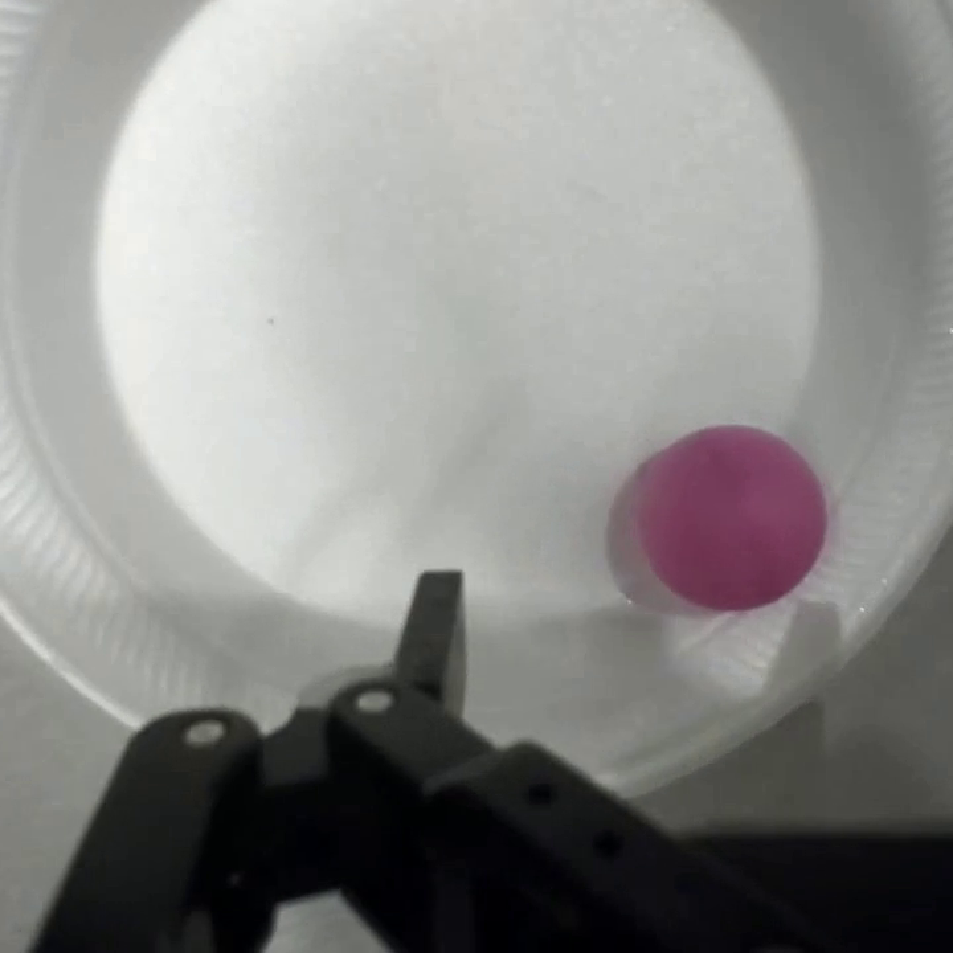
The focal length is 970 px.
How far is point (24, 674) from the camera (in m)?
0.22
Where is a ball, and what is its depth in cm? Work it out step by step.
Pixel: (732, 519)
Endpoints: (649, 566), (813, 470)
Size in the image = √((813 - 649)² + (566 - 470)²) = 190 px
Physical size ≈ 4.2 cm
Distance from the camera = focal length · physical size / size in the image = 970 · 4.2 / 190 = 21.4 cm
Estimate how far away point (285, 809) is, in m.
0.11
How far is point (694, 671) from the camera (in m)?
0.23
